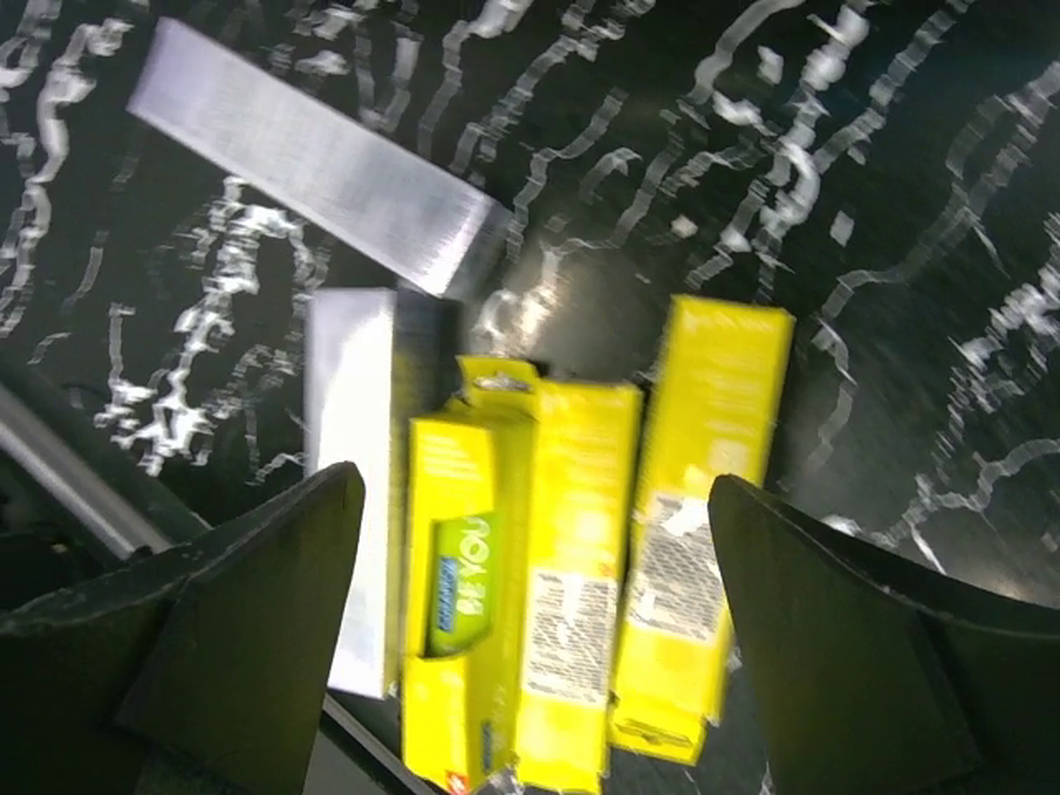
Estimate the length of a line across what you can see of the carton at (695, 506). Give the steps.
Real span ≈ 17.9 cm
Edges: (649, 753), (733, 306)
Span in the image = √((733 - 649)² + (753 - 306)²) = 455 px
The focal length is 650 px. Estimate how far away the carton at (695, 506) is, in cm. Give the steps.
Distance = focal length · real span / span in the image = 650 · 17.9 / 455 = 25.6 cm
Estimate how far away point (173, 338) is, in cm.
33.4
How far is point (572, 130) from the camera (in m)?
0.271
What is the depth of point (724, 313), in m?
0.230
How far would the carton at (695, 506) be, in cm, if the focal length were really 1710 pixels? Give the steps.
Distance = focal length · real span / span in the image = 1710 · 17.9 / 455 = 67.3 cm
